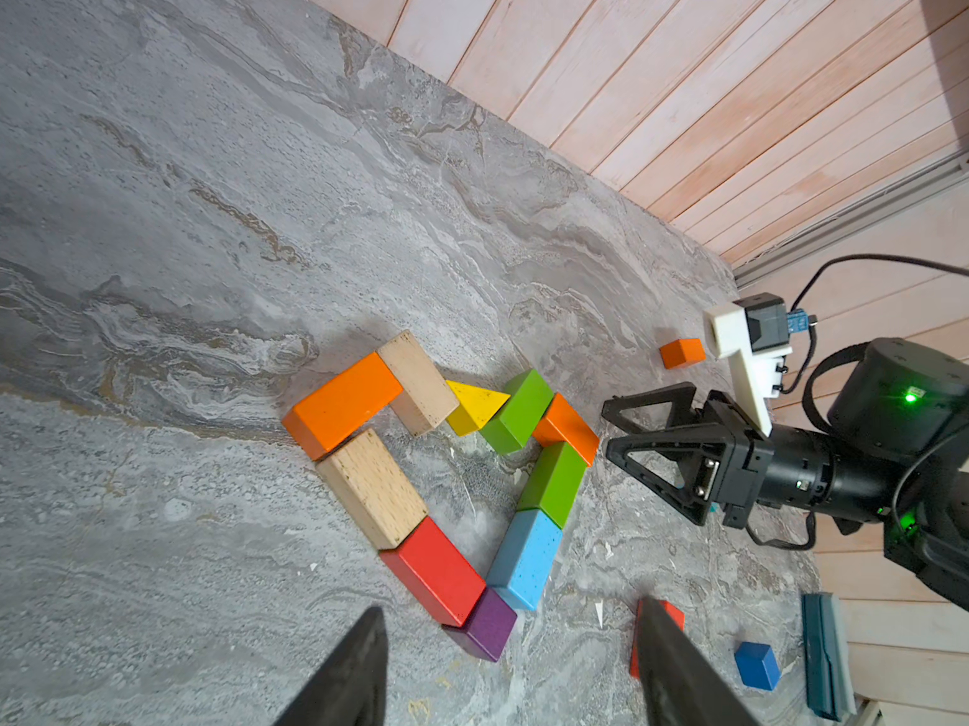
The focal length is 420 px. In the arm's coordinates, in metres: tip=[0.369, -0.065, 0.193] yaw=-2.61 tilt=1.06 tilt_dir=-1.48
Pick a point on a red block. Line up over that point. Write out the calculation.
Red block: at (426, 562)
Spot straight below the gripper: (309, 603)
Gap right in the image ≈ 0.053 m
Gap up in the image ≈ 0.020 m
Image right, in the arm's axes = (cos(yaw), sin(yaw)) = (cos(-2.61), sin(-2.61)) = (-0.862, -0.507)
Image up, in the arm's axes = (-sin(yaw), cos(yaw)) = (0.507, -0.862)
Move = gap right × image right + gap up × image up = 0.053 × (-0.862, -0.507) + 0.020 × (0.507, -0.862) = (-0.036, -0.044) m
Goal = tip + move = (0.369, -0.065) + (-0.036, -0.044) = (0.333, -0.109) m
Distance to move = √((-0.036)² + (-0.044)²) = 0.057 m
Already lined up (within 0.02 m)? 0.057 ≥ 0.02, so no
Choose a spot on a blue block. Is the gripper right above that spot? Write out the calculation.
Blue block: at (521, 567)
Spot straight below the gripper: (309, 603)
Gap right in the image ≈ 0.122 m
Gap up in the image ≈ 0.019 m
Image right, in the arm's axes = (cos(yaw), sin(yaw)) = (cos(-2.61), sin(-2.61)) = (-0.862, -0.507)
Image up, in the arm's axes = (-sin(yaw), cos(yaw)) = (0.507, -0.862)
Move = gap right × image right + gap up × image up = 0.122 × (-0.862, -0.507) + 0.019 × (0.507, -0.862) = (-0.096, -0.078) m
Goal = tip + move = (0.369, -0.065) + (-0.096, -0.078) = (0.273, -0.143) m
Distance to move = √((-0.096)² + (-0.078)²) = 0.124 m
Lined up (within 0.02 m)? 0.124 ≥ 0.02, so no
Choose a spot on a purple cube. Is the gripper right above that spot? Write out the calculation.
Purple cube: at (483, 635)
Spot straight below the gripper: (309, 603)
Gap right in the image ≈ 0.096 m
Gap up in the image ≈ -0.017 m
Image right, in the arm's axes = (cos(yaw), sin(yaw)) = (cos(-2.61), sin(-2.61)) = (-0.862, -0.507)
Image up, in the arm's axes = (-sin(yaw), cos(yaw)) = (0.507, -0.862)
Move = gap right × image right + gap up × image up = 0.096 × (-0.862, -0.507) + (-0.017) × (0.507, -0.862) = (-0.091, -0.034) m
Goal = tip + move = (0.369, -0.065) + (-0.091, -0.034) = (0.278, -0.099) m
Distance to move = √((-0.091)² + (-0.034)²) = 0.097 m
Lined up (within 0.02 m)? 0.097 ≥ 0.02, so no
